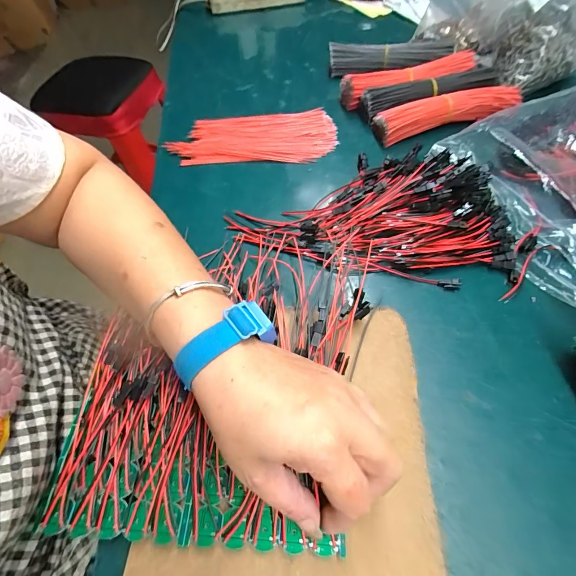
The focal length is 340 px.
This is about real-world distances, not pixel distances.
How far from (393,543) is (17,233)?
0.351 meters

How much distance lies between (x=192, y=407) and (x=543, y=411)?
0.843 ft

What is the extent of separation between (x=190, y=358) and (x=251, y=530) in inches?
4.58

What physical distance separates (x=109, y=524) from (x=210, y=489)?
0.218ft

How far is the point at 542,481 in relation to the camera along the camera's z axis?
0.749ft

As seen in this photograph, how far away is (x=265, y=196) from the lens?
1.301ft

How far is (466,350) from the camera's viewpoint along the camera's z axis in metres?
0.283

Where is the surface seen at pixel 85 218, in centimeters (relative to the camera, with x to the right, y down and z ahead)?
(-14.8, -5.1, 25.1)

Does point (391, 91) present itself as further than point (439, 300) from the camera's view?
Yes

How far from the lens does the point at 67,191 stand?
25.6 centimetres

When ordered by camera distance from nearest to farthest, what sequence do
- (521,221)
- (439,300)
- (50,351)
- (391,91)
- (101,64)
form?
1. (50,351)
2. (439,300)
3. (521,221)
4. (391,91)
5. (101,64)

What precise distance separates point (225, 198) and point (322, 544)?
1.098ft

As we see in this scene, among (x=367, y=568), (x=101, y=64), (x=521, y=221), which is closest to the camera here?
(x=367, y=568)

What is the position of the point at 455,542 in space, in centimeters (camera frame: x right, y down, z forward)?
(10.5, 16.0, 21.6)

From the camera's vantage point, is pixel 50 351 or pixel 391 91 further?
pixel 391 91

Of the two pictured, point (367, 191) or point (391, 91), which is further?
point (391, 91)

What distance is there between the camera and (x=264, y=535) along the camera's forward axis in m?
0.214

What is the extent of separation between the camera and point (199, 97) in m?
0.519

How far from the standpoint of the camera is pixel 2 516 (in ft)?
0.609

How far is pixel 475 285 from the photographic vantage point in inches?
12.43

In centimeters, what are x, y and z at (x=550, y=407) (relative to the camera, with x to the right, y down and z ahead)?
(19.5, 8.9, 25.6)

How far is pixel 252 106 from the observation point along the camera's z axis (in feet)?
1.653

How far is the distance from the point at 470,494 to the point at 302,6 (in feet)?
2.853
